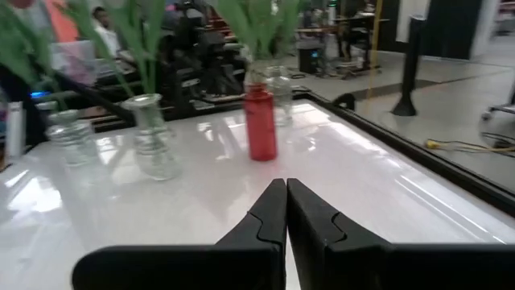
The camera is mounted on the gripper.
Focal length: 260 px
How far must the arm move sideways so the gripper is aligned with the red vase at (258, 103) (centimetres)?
1.6 centimetres to the left
